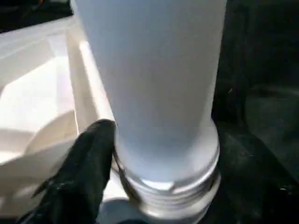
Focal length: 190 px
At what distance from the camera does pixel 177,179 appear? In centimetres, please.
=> Pixel 177,179 appears at a camera distance of 7.8 centimetres.
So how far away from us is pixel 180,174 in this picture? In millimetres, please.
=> The distance from the camera to pixel 180,174 is 77 millimetres.
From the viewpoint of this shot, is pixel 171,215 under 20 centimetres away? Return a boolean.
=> True
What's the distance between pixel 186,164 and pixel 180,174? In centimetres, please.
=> The distance from pixel 186,164 to pixel 180,174 is 0.5 centimetres.
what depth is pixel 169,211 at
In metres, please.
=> In this image, the depth of pixel 169,211 is roughly 0.085 metres.
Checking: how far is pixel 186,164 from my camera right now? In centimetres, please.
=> From the viewpoint of this photo, pixel 186,164 is 7.7 centimetres away.
